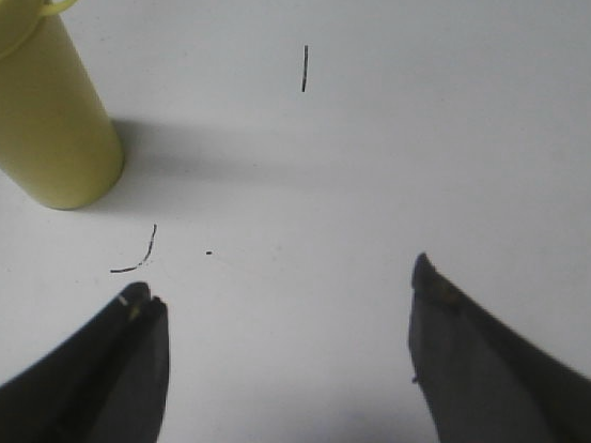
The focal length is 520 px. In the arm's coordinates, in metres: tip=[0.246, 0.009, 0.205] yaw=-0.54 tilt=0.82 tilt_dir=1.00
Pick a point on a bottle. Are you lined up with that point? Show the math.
Bottle: pixel (16, 92)
Where the gripper would land if lowered straight down: (276, 387)
Error right in the image: about -0.102 m
Error up in the image: about 0.098 m
Image right, in the arm's axes = (cos(yaw), sin(yaw)) = (cos(-0.54), sin(-0.54)) = (0.858, -0.514)
Image up, in the arm's axes = (-sin(yaw), cos(yaw)) = (0.514, 0.858)
Move = error right * image right + error up * image up = -0.102 * (0.858, -0.514) + 0.098 * (0.514, 0.858) = (-0.037, 0.137) m
Goal = tip + move = (0.246, 0.009) + (-0.037, 0.137) = (0.209, 0.146) m
Length of the move = sqrt((-0.037)^2 + 0.137^2) = 0.142 m
Lined up (within 0.02 m)? 0.142 >= 0.02, so no
